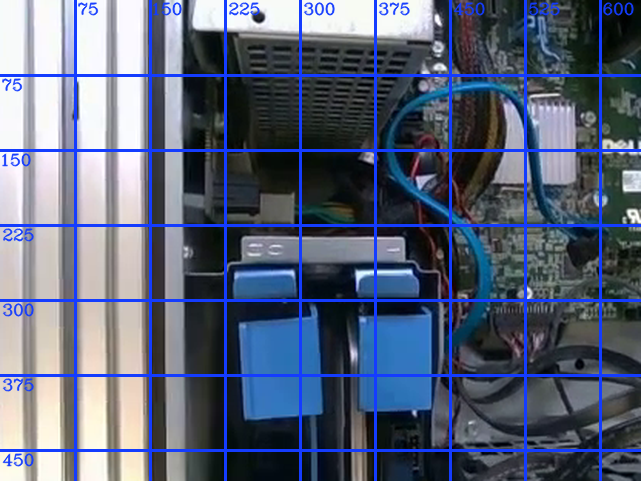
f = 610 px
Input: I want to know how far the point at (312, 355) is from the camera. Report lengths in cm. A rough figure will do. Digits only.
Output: 16
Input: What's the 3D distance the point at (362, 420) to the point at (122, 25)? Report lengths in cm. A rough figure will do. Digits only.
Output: 25
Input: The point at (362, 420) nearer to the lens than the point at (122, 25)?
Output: Yes.
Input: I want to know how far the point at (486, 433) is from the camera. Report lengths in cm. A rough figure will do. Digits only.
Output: 31
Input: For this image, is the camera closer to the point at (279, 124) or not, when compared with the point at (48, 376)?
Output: Yes.
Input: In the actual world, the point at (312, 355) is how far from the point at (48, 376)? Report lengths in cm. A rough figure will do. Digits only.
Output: 20
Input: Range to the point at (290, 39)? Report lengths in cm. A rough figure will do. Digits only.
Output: 16
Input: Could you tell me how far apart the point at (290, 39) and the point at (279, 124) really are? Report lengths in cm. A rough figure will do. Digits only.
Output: 8
